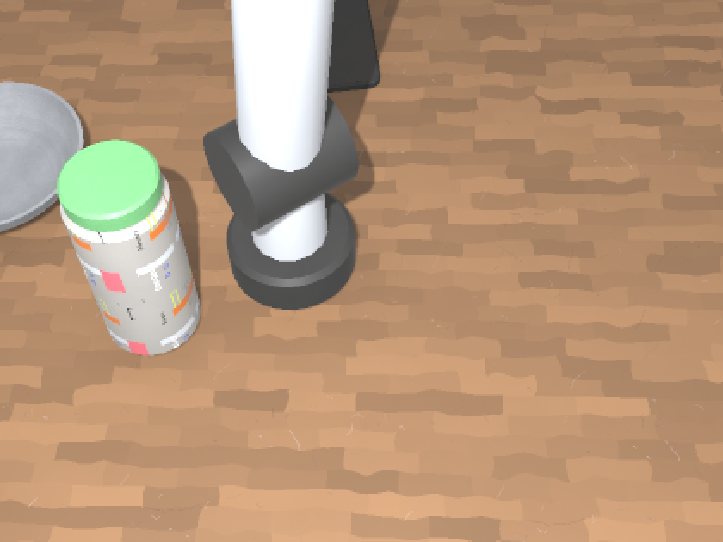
Is it the case that the spot at pixel <720, 117> is closer to the camera than the jar at pixel <129, 245>?
=> no
How far is the spot at pixel <274, 276> from where the picture was taken (millimetres)?
=> 671 mm
Quick one: depth of the spot at pixel <21, 198> (millimetres)?
=> 753 mm
Please determine how far apart the jar at pixel <129, 245> and the spot at pixel <326, 138> are. Give it in millimetres.
=> 130 mm
is the spot at pixel <374, 455> further away than 340 mm from cam
=> yes
What's the distance to the spot at pixel <679, 412> from the camera position (millimetres)?
=> 650 mm
distance camera the spot at pixel <302, 258>
Give it in millimetres.
=> 679 mm
